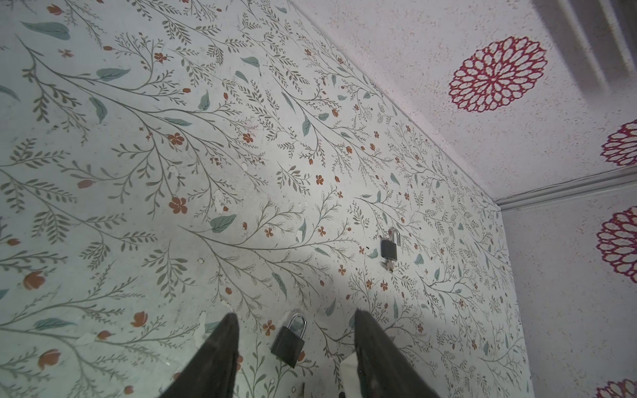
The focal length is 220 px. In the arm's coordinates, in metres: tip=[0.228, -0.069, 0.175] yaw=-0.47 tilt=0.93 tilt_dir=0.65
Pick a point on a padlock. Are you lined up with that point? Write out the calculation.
Padlock: at (288, 343)
Going straight down, the gripper lands at: (212, 300)
Offset right in the picture ≈ 0.085 m
Offset up in the picture ≈ -0.044 m
Picture right, in the arm's axes = (cos(yaw), sin(yaw)) = (cos(-0.47), sin(-0.47)) = (0.892, -0.453)
Picture up, in the arm's axes = (-sin(yaw), cos(yaw)) = (0.453, 0.892)
Move = offset right · picture right + offset up · picture up = 0.085 · (0.892, -0.453) + (-0.044) · (0.453, 0.892) = (0.056, -0.078) m
Goal = tip + move = (0.228, -0.069) + (0.056, -0.078) = (0.284, -0.147) m
Distance to move = √(0.056² + (-0.078)²) = 0.096 m
Lined up (within 0.02 m)? 0.096 ≥ 0.02, so no
